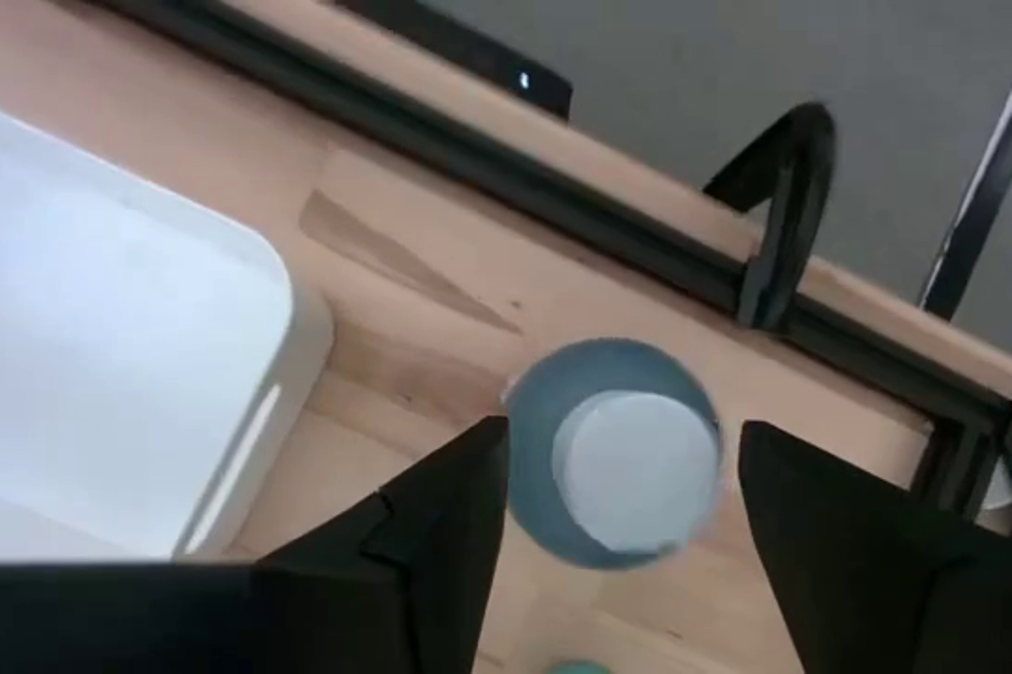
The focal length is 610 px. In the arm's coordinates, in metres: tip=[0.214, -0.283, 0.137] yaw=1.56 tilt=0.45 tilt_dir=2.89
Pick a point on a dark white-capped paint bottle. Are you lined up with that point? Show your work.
Dark white-capped paint bottle: pixel (613, 467)
Where the gripper would land: (621, 442)
Offset right in the image ≈ -0.001 m
Offset up in the image ≈ -0.005 m
Image right, in the arm's axes = (cos(yaw), sin(yaw)) = (cos(1.56), sin(1.56)) = (0.011, 1.000)
Image up, in the arm's axes = (-sin(yaw), cos(yaw)) = (-1.000, 0.011)
Move = offset right × image right + offset up × image up = -0.001 × (0.011, 1.000) + (-0.005) × (-1.000, 0.011) = (0.005, -0.001) m
Target = tip + move = (0.214, -0.283) + (0.005, -0.001) = (0.219, -0.284) m
Length of the move = √(0.005² + (-0.001)²) = 0.005 m
Lined up (within 0.02 m)? 0.005 < 0.02, so yes
